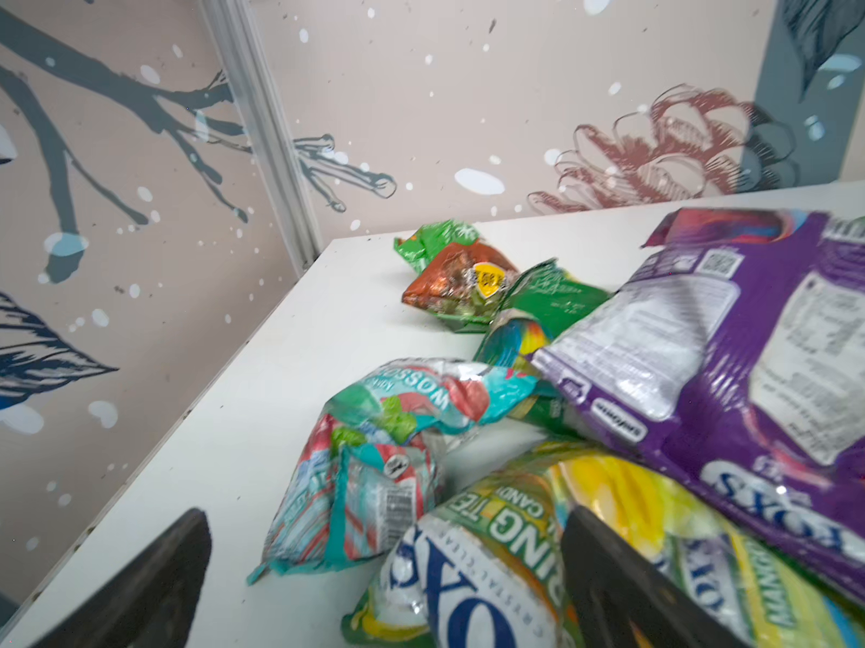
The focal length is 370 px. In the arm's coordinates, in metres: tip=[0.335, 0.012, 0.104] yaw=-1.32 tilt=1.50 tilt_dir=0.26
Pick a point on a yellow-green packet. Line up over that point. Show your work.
Yellow-green packet: pixel (484, 538)
Spot straight below the gripper: (408, 601)
Gap right in the picture ≈ 0.027 m
Gap up in the picture ≈ 0.008 m
Picture right, in the arm's axes = (cos(yaw), sin(yaw)) = (cos(-1.32), sin(-1.32)) = (0.248, -0.969)
Picture up, in the arm's axes = (-sin(yaw), cos(yaw)) = (0.969, 0.248)
Move = gap right · picture right + gap up · picture up = 0.027 · (0.248, -0.969) + 0.008 · (0.969, 0.248) = (0.014, -0.024) m
New position = tip + move = (0.335, 0.012) + (0.014, -0.024) = (0.349, -0.012) m
Length of the move = √(0.014² + (-0.024)²) = 0.028 m
Lined up already (within 0.02 m)? 0.028 ≥ 0.02, so no
